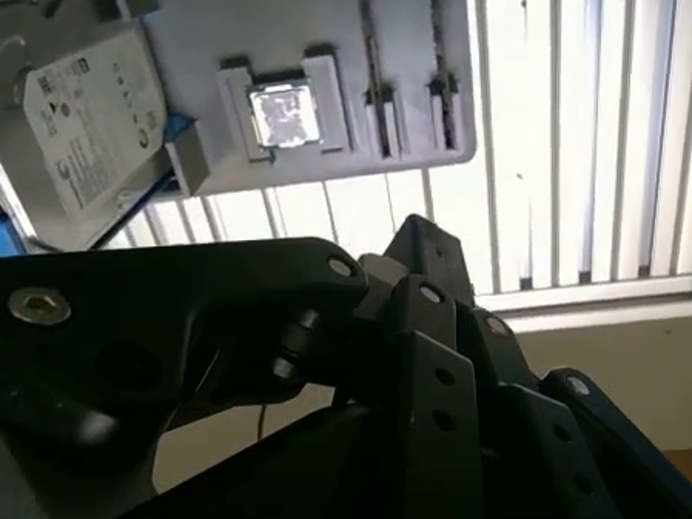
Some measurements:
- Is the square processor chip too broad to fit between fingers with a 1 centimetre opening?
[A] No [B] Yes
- [B] Yes
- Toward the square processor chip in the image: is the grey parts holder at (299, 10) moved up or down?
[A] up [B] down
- [B] down
